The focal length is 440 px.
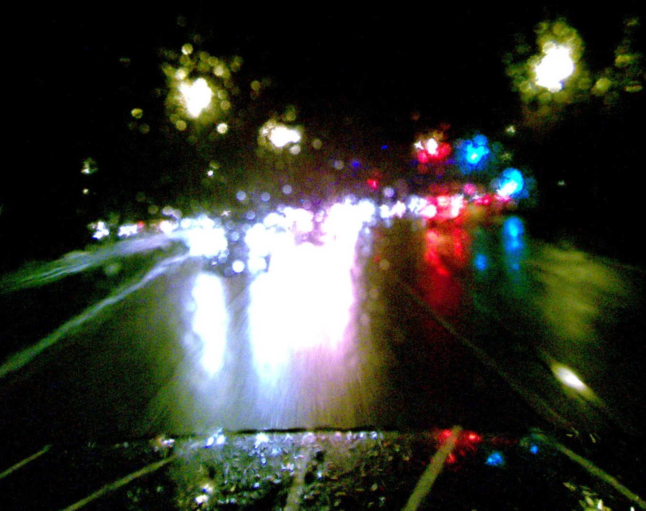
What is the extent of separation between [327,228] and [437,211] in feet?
26.7

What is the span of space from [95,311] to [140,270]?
449 cm

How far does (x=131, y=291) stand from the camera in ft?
28.9

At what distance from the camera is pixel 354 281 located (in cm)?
929

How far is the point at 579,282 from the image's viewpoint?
26.7ft

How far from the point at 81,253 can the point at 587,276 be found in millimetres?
19078

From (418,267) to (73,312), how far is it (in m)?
7.30

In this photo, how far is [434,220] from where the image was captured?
24735 mm

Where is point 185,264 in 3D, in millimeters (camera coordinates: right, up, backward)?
(-4230, -260, -13448)

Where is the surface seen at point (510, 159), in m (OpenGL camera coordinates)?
(16.23, 8.35, -37.60)

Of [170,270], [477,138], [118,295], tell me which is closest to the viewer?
[118,295]

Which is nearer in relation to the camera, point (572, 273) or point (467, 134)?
point (572, 273)

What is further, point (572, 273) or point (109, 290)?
point (572, 273)

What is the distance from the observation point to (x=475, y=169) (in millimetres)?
38866

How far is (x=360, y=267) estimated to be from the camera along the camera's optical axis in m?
11.0

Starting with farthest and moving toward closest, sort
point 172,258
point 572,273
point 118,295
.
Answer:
1. point 172,258
2. point 572,273
3. point 118,295

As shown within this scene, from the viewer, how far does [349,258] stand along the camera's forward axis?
504 inches

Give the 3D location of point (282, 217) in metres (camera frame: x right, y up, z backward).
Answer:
(-2.46, 2.27, -26.30)

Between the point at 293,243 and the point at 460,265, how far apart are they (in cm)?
900

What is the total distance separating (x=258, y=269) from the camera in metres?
11.4

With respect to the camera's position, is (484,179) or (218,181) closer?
(484,179)

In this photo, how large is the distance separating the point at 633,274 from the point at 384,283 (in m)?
4.95

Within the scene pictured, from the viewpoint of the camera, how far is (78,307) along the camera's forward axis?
23.3ft
